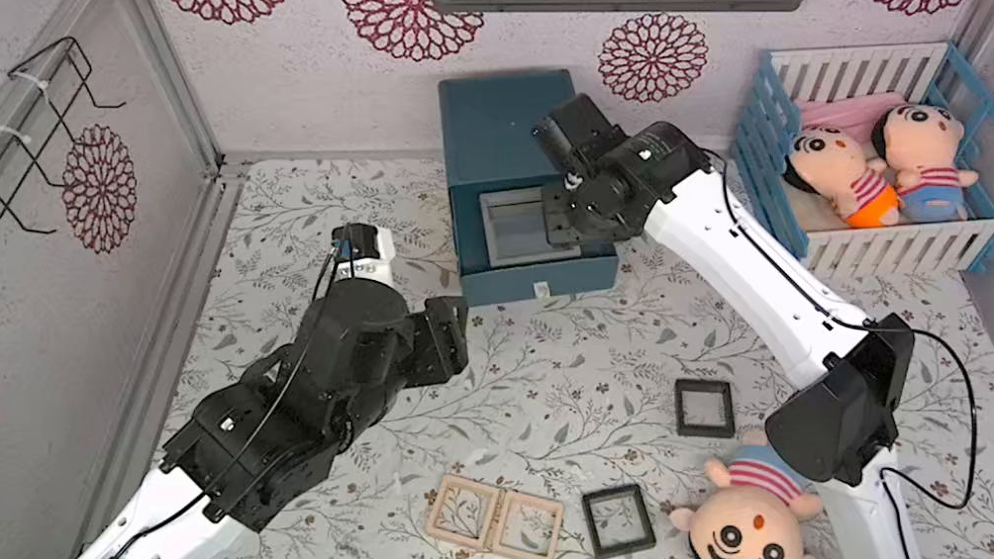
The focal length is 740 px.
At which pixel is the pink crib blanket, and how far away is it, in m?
(863, 113), 1.154 m
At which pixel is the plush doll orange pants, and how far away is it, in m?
(827, 164), 1.051 m
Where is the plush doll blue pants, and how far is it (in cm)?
(920, 141), 103.9 cm
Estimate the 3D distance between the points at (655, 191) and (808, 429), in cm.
21.5
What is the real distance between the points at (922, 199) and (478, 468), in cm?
70.8
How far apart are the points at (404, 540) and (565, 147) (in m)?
0.499
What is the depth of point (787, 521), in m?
0.781
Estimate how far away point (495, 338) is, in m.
1.019
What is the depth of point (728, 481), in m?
0.843
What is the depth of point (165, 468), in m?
0.460
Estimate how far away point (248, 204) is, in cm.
118.5
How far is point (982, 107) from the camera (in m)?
1.034
